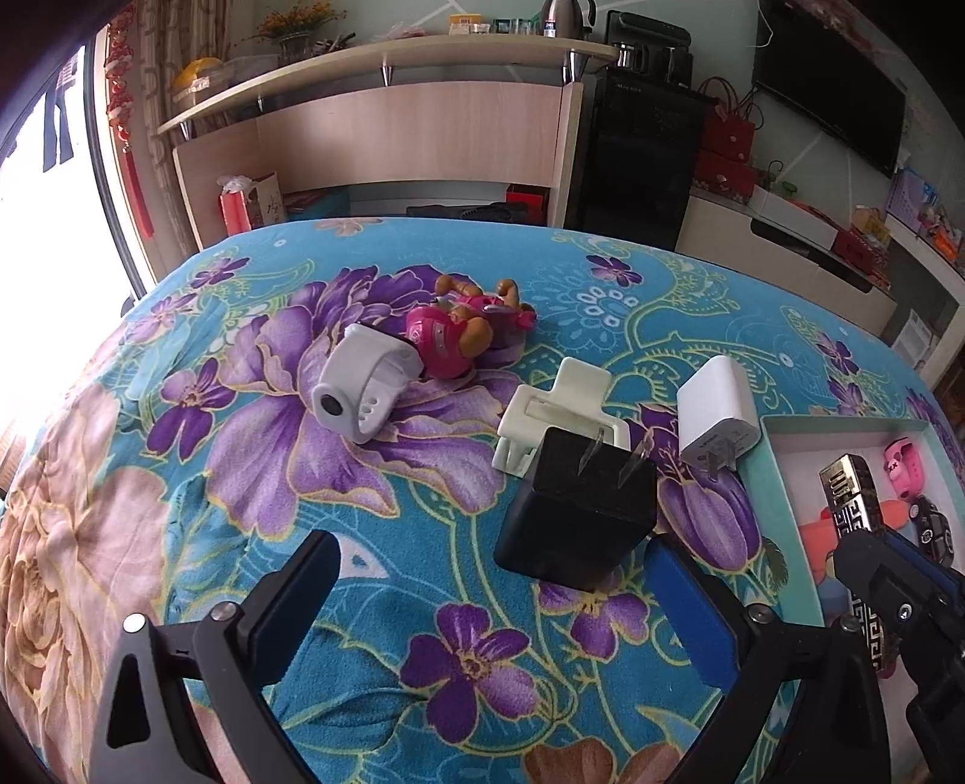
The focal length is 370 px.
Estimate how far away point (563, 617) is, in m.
0.120
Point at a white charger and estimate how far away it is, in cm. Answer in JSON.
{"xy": [718, 417], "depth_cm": 14.2}
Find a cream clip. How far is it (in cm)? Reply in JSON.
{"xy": [561, 417], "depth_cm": 14.8}
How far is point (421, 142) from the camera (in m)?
1.023
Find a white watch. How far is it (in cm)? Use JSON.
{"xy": [362, 386], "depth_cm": 12.7}
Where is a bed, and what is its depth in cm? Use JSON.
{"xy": [254, 513], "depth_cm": 13.5}
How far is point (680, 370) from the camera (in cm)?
20.5
